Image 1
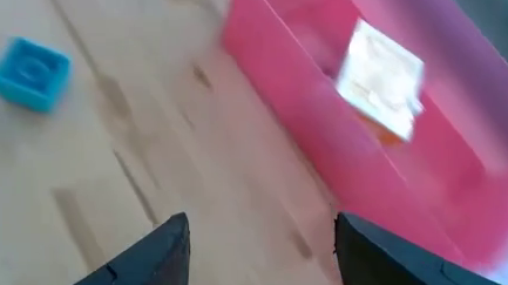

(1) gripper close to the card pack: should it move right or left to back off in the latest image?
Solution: left
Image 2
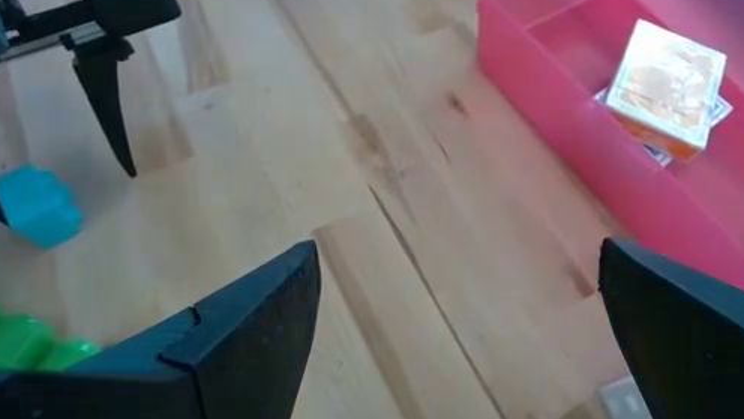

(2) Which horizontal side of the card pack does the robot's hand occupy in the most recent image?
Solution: left
